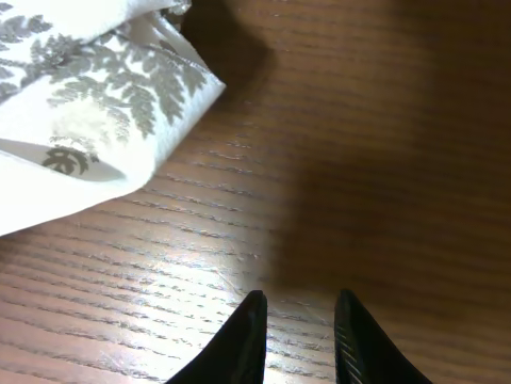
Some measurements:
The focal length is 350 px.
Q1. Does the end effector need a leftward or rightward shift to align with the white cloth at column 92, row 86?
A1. left

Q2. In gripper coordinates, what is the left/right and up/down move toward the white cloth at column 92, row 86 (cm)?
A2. left 5.3 / up 5.9

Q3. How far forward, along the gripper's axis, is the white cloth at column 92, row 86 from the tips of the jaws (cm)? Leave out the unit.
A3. 1.8

